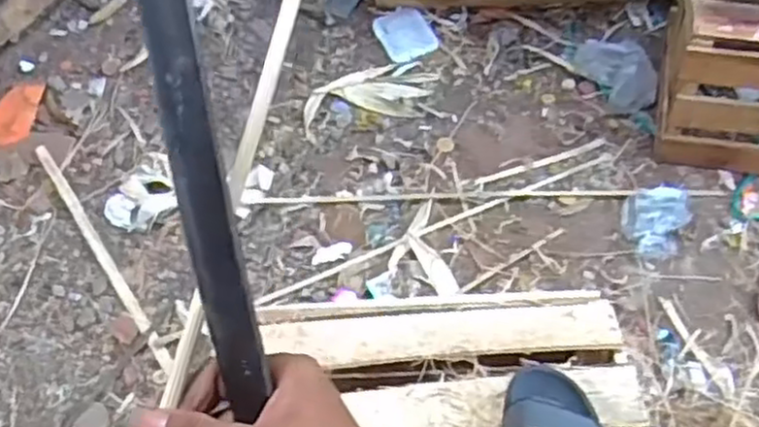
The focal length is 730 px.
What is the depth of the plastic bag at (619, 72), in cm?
165.3
